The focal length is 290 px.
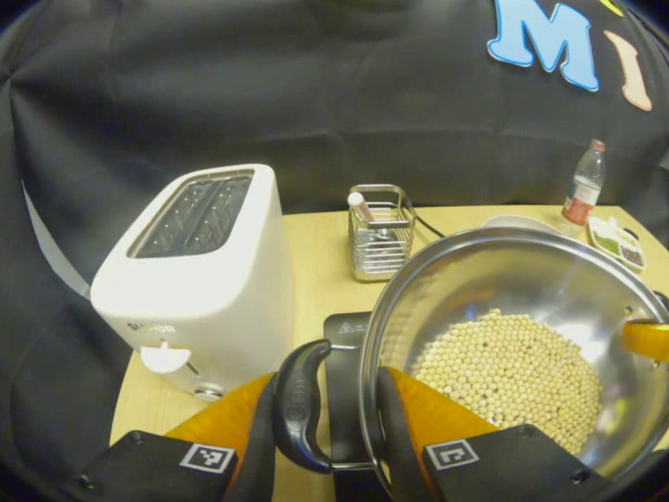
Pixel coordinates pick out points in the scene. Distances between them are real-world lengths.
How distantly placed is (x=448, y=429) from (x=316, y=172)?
1.537 ft

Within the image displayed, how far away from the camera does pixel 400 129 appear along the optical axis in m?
0.446

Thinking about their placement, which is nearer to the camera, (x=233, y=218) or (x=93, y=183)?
(x=233, y=218)

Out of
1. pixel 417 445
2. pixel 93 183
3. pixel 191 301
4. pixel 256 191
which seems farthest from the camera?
pixel 93 183

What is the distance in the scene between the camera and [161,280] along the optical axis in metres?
0.157

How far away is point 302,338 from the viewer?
320 mm

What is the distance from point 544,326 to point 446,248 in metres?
0.146

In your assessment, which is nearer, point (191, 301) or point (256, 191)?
point (191, 301)

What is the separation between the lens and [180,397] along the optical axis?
24.3 centimetres

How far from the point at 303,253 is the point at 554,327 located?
1.187 ft

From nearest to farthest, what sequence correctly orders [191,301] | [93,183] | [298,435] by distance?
[298,435] → [191,301] → [93,183]

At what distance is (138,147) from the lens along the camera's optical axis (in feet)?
1.201

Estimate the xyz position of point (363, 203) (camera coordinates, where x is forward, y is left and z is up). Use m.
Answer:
(0.277, -0.029, 0.052)

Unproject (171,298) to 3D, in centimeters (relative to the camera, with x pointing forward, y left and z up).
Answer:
(14.6, 9.5, -3.2)

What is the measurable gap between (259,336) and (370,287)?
0.220m

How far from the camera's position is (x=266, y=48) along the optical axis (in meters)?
0.310

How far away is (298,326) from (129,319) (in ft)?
0.715

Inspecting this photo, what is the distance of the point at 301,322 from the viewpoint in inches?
13.35

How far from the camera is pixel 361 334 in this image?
0.263 metres

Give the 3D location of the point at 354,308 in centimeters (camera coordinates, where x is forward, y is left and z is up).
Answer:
(35.9, -2.6, -8.3)

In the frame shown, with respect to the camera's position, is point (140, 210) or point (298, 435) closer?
point (298, 435)

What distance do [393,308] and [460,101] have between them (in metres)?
0.465

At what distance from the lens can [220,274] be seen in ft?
0.536
